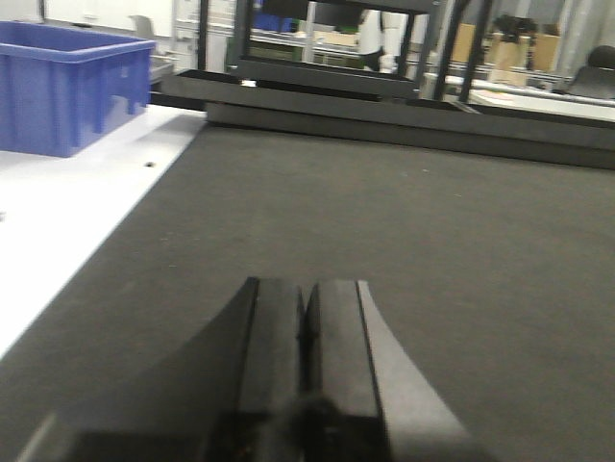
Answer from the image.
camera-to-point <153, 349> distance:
0.33 m
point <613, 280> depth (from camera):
0.52 m
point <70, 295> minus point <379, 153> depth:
-0.54 m
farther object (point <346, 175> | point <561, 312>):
point <346, 175>
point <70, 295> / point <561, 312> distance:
0.44 m
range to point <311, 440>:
0.07 m
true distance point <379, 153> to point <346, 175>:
0.18 m
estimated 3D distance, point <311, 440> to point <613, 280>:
0.57 m
